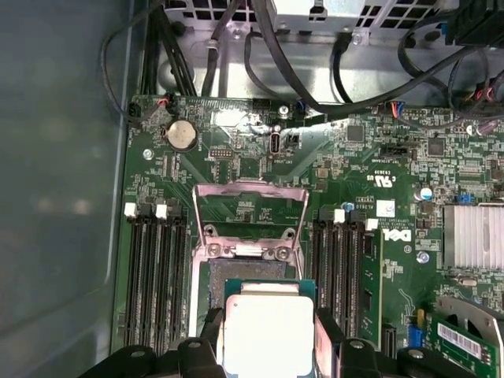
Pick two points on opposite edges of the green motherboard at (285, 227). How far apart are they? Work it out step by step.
Real span ≈ 22.3 cm
Edges: (121, 222), (442, 233)
Span in pixels = √((442 - 121)² + (233 - 222)²) = 321 px
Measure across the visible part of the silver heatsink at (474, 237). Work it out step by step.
Real span ≈ 4.2 cm
Edges: (474, 206), (474, 268)
Span in pixels = 268 - 206 = 62 px
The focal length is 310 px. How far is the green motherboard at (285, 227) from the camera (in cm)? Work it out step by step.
Depth = focal length × real span / span in pixels = 310 × 22.3 / 321 = 21.5 cm
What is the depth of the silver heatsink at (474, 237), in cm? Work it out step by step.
Depth = focal length × real span / span in pixels = 310 × 4.2 / 62 = 21.0 cm
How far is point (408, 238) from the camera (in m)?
0.216
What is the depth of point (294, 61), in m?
0.242
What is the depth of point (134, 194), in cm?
21.9
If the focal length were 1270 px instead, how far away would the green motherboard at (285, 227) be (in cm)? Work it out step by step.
Depth = focal length × real span / span in pixels = 1270 × 22.3 / 321 = 88.2 cm
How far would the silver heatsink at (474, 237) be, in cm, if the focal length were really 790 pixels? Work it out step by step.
Depth = focal length × real span / span in pixels = 790 × 4.2 / 62 = 53.5 cm
